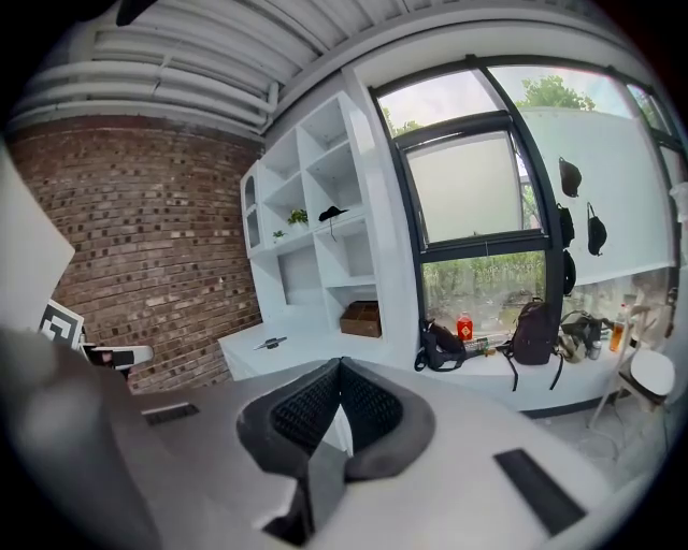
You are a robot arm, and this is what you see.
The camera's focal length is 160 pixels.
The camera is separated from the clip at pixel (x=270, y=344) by 0.703 m.
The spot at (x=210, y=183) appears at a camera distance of 0.942 m.
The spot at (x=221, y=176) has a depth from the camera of 1.017 m.
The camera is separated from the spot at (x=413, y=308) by 0.908 m.
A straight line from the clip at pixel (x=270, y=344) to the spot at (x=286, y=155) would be 1.137 m long.
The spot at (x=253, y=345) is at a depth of 0.749 m.
